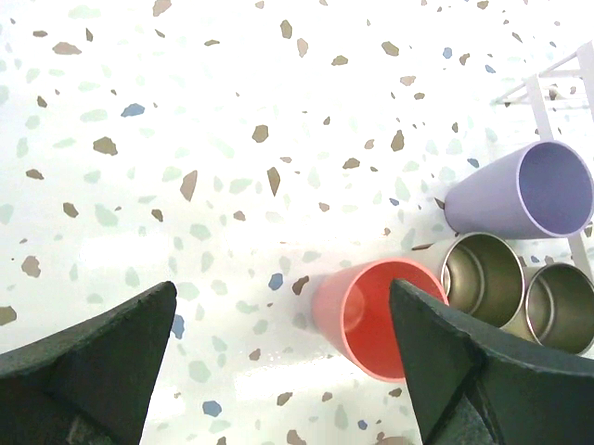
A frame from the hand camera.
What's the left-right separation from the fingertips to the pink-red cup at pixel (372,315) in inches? Right by 2.7 in
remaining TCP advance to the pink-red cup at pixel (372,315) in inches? Roughly 2.8 in
